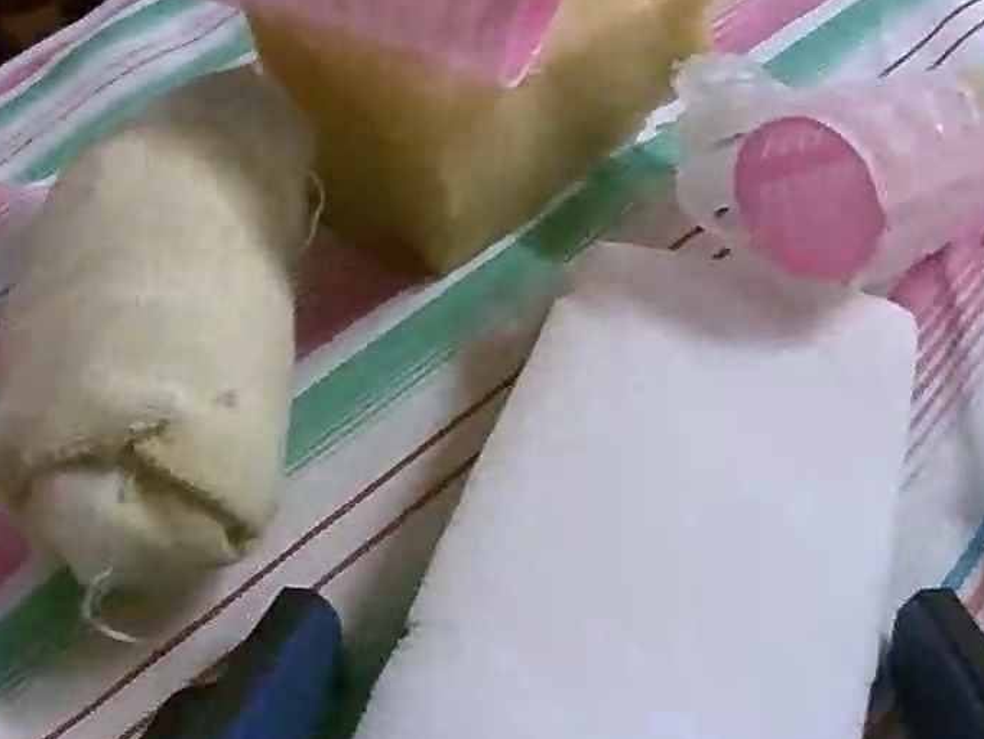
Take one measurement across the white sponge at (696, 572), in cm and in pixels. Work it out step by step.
Actual span ≈ 5.8 cm
Endpoints: (459, 496), (887, 634)
Span in the image = √((887 − 459)² + (634 − 496)²) = 450 px
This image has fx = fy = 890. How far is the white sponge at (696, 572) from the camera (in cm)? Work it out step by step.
Distance from the camera = focal length × actual span ÷ span in the image = 890 × 5.8 ÷ 450 = 11.5 cm
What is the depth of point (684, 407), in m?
0.12
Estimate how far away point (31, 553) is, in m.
0.13
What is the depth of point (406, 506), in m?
0.14
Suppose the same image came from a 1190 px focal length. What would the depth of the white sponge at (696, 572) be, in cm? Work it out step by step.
Distance from the camera = focal length × actual span ÷ span in the image = 1190 × 5.8 ÷ 450 = 15.3 cm
